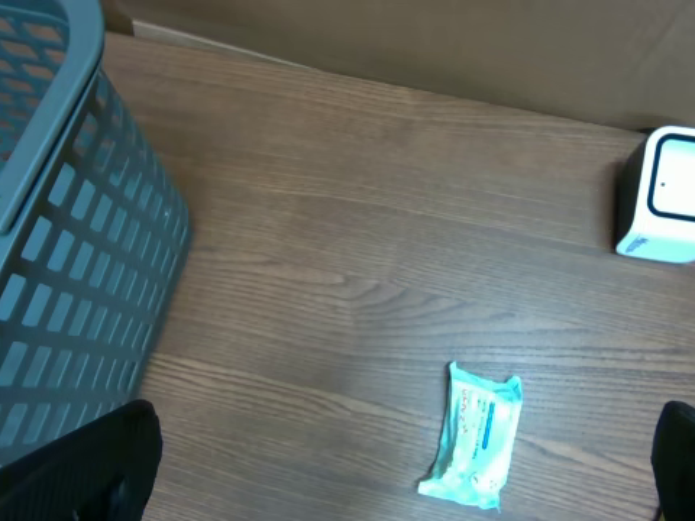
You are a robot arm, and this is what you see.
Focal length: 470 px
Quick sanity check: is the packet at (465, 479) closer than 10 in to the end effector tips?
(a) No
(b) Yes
a
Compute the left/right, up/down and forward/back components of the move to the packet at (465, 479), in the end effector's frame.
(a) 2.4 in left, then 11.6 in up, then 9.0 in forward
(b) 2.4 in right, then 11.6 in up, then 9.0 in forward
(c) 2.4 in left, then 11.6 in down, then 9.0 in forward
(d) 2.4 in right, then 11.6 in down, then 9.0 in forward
d
